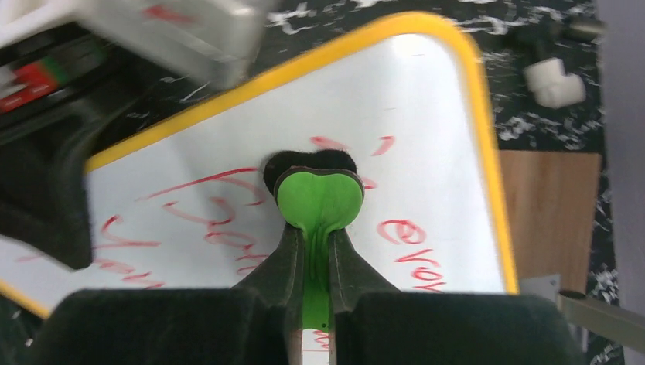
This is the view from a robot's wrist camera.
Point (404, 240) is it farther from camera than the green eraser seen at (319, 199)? Yes.
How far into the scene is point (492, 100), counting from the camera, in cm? Depth: 41.8 centimetres.
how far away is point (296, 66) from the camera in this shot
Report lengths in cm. Maybe 12.1 centimetres.
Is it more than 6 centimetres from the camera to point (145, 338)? No.
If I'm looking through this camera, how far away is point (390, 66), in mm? Depth: 120 millimetres.
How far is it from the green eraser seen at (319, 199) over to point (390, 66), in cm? 5.5 centimetres
